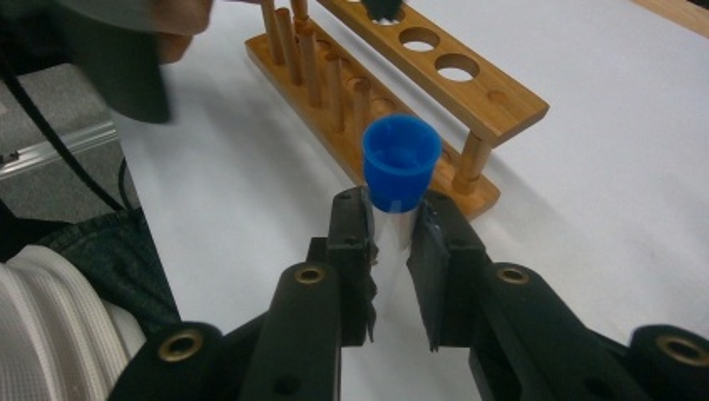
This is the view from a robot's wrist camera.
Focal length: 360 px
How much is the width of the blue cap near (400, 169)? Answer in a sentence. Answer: I'd put it at 0.013 m.
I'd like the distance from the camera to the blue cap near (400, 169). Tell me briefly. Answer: Roughly 0.063 m from the viewpoint.
